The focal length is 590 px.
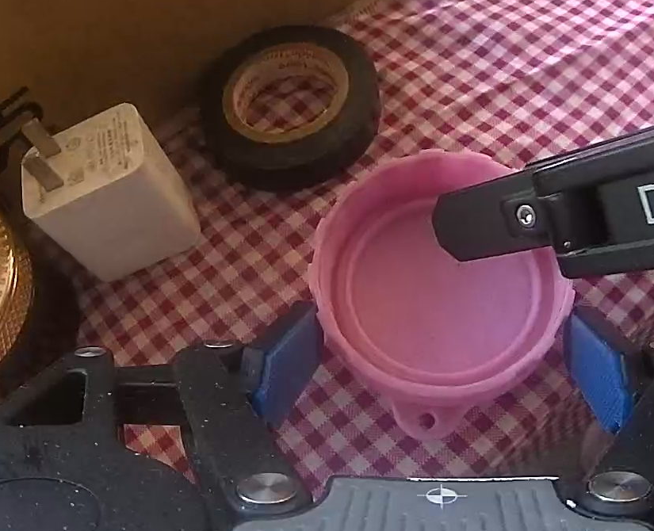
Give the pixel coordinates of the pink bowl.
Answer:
(443,288)

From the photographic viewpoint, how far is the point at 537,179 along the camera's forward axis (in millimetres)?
111

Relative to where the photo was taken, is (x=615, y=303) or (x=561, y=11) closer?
(x=615, y=303)

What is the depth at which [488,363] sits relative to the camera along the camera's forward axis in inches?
5.14

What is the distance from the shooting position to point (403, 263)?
14.6cm

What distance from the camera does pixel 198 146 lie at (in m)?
0.205

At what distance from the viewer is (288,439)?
15.9 centimetres

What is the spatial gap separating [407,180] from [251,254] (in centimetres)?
5.9

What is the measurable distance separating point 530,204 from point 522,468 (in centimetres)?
8.3

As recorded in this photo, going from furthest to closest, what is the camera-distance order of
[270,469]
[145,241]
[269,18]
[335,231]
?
[269,18] > [145,241] > [335,231] > [270,469]

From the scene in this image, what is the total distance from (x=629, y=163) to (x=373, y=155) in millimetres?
110

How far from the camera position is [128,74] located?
7.28 inches

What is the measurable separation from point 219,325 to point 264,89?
0.089 meters

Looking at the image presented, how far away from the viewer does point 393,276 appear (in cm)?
14.6

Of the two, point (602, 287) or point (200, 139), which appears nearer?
point (602, 287)

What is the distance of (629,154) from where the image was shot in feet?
0.292

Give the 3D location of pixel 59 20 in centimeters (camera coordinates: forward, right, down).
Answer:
(15.4, -8.3, -6.8)

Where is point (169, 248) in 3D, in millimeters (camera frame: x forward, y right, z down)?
(185, -50, -4)
